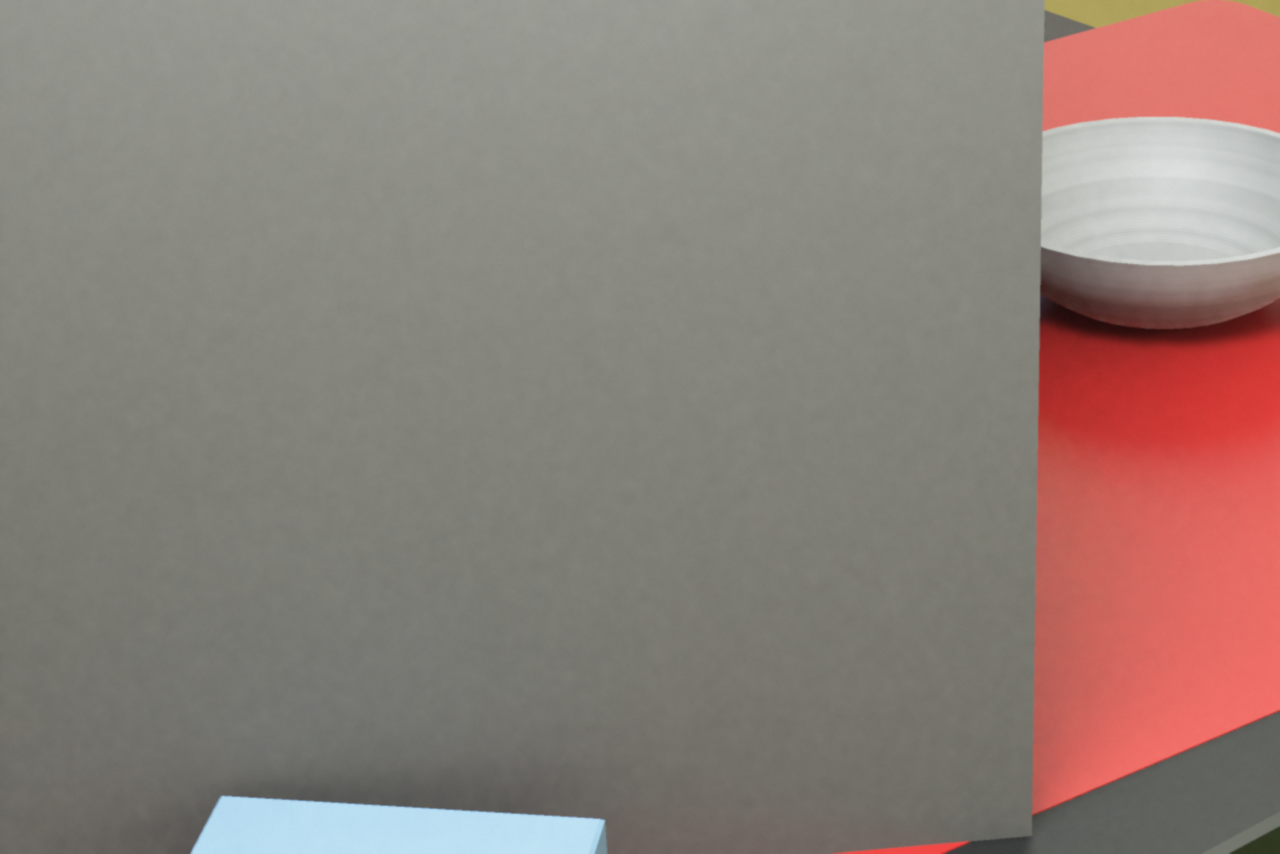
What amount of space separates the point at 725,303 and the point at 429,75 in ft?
0.257

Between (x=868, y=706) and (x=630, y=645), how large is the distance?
56mm

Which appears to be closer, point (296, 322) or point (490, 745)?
point (296, 322)

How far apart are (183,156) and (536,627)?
0.131 m

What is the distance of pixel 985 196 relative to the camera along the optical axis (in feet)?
1.854

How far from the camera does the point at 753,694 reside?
2.022 ft

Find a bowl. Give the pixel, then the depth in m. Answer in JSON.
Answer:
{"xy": [1160, 217], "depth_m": 0.924}

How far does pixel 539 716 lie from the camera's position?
61.5 cm

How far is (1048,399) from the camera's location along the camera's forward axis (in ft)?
2.732

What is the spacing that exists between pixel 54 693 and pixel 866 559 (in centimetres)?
17.9

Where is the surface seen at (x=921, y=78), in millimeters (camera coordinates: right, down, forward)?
(56, -69, 552)

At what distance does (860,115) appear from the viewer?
55.5cm

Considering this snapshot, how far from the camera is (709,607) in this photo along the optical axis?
23.82 inches

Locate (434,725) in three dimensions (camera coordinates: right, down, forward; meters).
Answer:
(-0.045, 0.066, 0.614)

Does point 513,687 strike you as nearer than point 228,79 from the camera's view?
No

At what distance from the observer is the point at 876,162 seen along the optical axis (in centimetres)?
56.0

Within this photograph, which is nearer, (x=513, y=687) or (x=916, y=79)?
(x=916, y=79)

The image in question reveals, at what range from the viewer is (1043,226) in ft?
2.998
